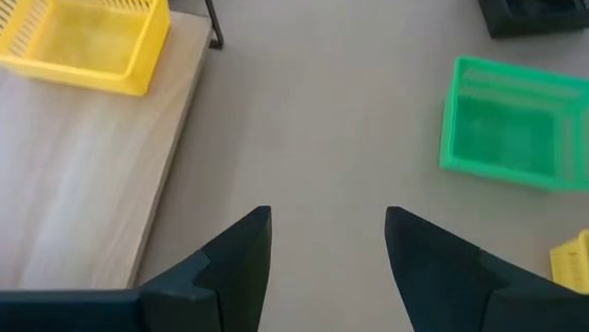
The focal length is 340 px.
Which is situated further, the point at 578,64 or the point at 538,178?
the point at 578,64

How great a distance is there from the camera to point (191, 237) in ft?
1.10

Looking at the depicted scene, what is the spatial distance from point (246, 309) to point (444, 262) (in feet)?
0.14

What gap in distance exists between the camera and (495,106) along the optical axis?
37.2cm

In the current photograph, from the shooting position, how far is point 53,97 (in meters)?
0.32

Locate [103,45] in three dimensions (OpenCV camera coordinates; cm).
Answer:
(-19.1, -12.0, 33.6)

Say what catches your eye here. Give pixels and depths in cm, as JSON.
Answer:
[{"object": "shelved yellow basket", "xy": [69, 24], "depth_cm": 34.1}, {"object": "green basket", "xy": [526, 125], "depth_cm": 36.8}]

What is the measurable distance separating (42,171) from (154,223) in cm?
10.8

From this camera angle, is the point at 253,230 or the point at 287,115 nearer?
the point at 253,230

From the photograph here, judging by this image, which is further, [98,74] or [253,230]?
[98,74]

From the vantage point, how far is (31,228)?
0.30 metres

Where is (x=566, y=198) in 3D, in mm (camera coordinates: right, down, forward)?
(285, 34, 348)

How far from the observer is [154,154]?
1.033ft

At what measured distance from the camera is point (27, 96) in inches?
12.78

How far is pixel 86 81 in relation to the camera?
29.6cm

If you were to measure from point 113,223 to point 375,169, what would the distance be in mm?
254

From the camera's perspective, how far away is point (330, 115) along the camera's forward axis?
370mm

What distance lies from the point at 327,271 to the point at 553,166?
0.878ft
